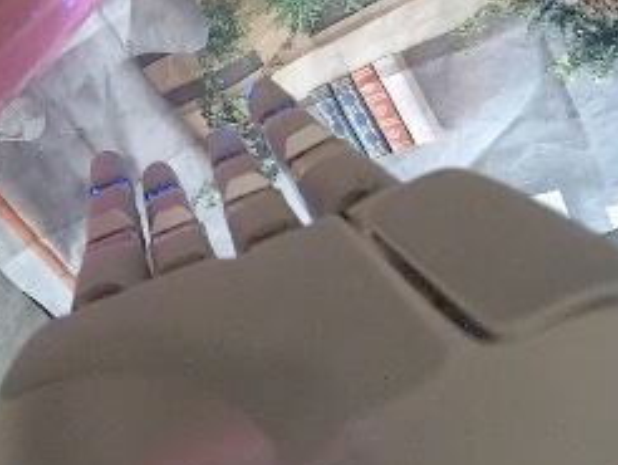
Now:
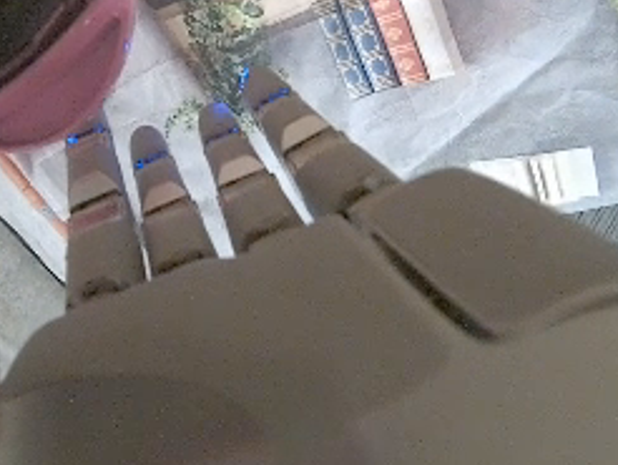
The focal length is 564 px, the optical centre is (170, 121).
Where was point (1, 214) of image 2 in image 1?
[41, 302]
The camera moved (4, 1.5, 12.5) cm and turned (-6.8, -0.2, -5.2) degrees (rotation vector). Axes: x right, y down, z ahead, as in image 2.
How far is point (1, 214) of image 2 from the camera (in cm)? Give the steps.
Same point in image 1: (41, 302)
Lens distortion: small, but non-square pixels can throw off triangulation
Depth by eye ~ 115.0 cm
